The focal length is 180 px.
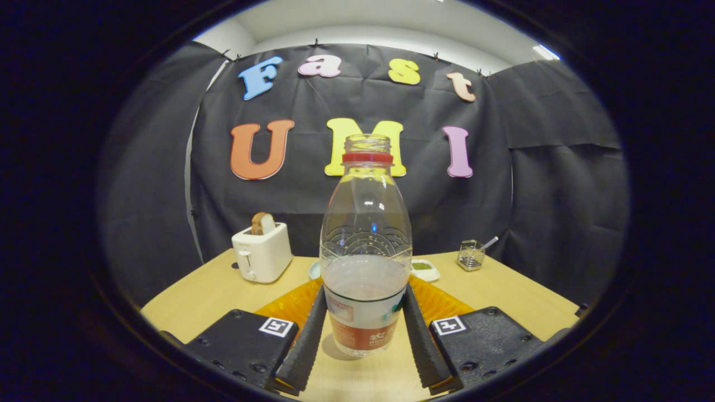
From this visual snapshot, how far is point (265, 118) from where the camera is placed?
658 mm

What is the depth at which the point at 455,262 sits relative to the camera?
0.638 meters

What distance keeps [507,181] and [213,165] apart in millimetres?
1603

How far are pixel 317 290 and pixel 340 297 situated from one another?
2.9cm

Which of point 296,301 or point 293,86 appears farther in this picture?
point 293,86

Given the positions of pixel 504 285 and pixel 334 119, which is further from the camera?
pixel 334 119

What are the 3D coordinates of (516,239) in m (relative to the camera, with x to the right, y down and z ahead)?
(0.957, 0.226, 0.812)

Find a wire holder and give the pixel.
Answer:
[471, 255]

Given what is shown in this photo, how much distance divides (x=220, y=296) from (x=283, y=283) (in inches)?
8.40

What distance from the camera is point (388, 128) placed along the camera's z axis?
748mm

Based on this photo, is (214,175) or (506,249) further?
(506,249)

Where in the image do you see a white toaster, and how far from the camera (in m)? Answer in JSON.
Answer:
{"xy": [261, 252], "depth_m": 0.427}

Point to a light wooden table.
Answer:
(212,296)

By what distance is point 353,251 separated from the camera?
9.7cm

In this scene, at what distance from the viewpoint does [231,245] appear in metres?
0.697

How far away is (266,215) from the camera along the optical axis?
0.521m

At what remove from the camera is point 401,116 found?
757mm

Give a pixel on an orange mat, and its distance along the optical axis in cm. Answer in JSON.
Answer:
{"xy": [290, 304], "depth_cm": 9.5}

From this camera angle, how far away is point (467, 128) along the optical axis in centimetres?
79.5

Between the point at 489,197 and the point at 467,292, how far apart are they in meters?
0.685

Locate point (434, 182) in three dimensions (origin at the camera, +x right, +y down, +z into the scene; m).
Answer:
(0.330, -0.134, 0.781)

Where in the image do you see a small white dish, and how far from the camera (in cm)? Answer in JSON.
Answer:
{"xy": [425, 273], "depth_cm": 54.4}

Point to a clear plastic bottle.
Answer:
(366, 268)
